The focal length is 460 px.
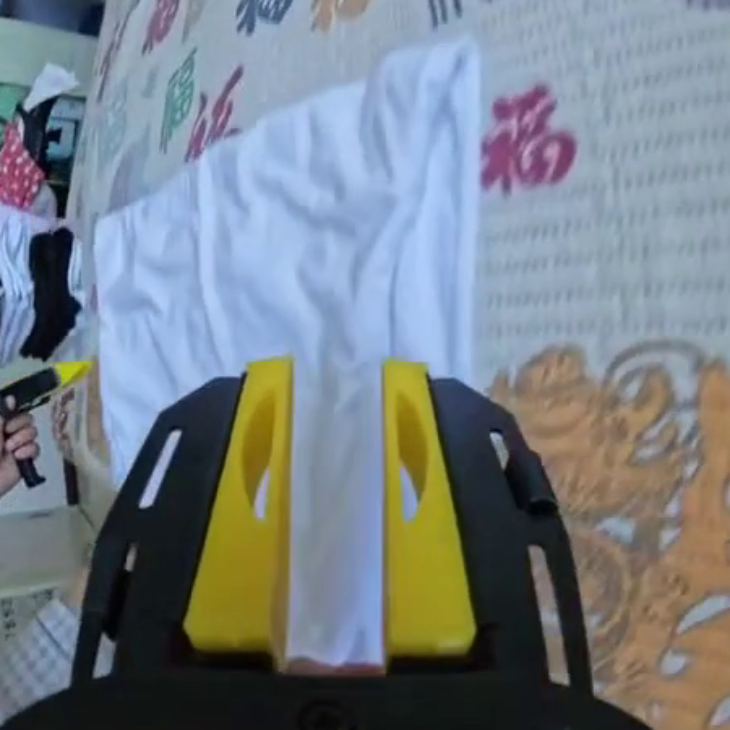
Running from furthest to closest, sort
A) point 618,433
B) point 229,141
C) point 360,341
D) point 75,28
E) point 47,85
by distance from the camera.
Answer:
point 75,28 > point 47,85 > point 229,141 > point 360,341 > point 618,433

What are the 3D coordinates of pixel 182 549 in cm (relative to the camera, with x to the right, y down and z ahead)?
(-3.0, 3.1, 6.8)

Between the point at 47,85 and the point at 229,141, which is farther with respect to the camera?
the point at 47,85

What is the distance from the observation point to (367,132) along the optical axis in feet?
0.826

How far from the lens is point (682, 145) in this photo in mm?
142

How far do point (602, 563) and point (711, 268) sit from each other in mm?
125

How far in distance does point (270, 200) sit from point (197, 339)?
14.9cm

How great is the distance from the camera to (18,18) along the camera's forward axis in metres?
1.600

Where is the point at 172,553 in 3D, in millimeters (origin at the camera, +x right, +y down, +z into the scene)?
(-32, 31, 68)

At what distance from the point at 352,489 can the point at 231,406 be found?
17.3 cm

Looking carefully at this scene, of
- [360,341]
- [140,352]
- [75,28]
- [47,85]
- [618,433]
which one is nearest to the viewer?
[618,433]

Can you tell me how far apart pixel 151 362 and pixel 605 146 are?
46.5 cm

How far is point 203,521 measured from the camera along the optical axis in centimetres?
7.3

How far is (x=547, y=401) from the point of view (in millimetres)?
187

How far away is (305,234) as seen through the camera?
0.290m

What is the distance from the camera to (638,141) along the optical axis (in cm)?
15.4

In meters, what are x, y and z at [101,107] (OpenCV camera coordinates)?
(-0.499, -0.499, 0.709)

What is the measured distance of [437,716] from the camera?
0.045 meters

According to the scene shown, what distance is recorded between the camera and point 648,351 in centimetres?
15.8

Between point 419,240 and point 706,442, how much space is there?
16.2 centimetres

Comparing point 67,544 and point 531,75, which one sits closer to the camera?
point 531,75

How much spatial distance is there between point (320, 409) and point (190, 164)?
0.297 m

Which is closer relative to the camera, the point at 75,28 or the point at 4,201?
the point at 4,201
